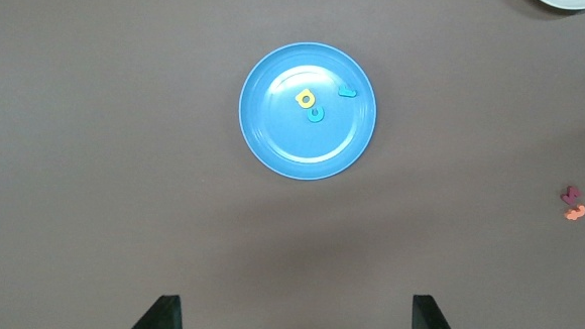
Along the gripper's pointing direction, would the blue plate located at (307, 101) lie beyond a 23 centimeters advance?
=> Yes
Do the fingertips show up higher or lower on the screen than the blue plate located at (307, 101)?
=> Lower
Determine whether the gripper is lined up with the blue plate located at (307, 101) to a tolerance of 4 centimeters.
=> No
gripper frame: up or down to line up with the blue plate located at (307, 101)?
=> Up
